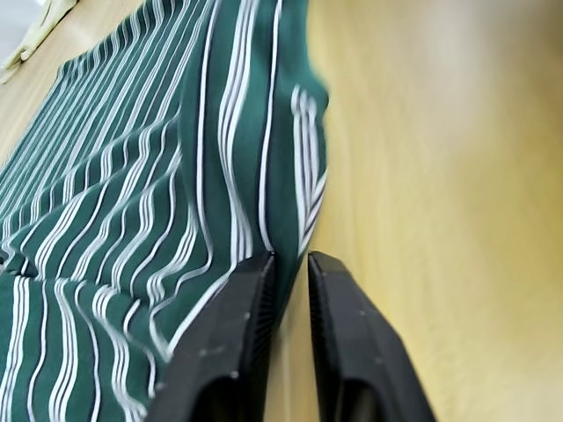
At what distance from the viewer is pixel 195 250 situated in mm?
121

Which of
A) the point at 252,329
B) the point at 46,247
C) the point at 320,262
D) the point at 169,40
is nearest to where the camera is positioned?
the point at 252,329

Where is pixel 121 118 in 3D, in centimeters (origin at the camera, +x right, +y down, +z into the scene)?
(-13.4, -9.2, 22.2)

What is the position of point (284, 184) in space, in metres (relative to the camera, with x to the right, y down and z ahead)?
(0.001, -0.018, 0.106)

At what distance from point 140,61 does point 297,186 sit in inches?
10.10

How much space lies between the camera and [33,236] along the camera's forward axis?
0.196 m

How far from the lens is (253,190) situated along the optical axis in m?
0.105

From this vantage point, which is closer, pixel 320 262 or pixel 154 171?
pixel 320 262

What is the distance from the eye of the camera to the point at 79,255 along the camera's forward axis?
0.552ft

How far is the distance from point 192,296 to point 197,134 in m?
0.072

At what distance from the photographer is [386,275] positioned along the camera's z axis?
0.317ft

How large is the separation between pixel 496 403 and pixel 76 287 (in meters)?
0.194

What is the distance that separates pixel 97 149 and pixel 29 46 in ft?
2.165

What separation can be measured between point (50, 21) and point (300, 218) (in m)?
0.849

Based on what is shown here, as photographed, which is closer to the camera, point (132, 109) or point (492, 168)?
point (492, 168)

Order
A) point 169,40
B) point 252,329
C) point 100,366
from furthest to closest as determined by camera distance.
point 169,40, point 100,366, point 252,329

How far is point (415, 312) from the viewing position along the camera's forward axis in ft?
0.292

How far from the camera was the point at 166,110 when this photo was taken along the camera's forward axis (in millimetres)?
189

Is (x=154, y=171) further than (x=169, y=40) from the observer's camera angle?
No

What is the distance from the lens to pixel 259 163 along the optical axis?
110mm

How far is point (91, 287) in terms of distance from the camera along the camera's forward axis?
0.147 metres

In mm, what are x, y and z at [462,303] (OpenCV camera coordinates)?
(57, 24, 85)

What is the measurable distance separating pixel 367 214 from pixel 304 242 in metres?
0.028
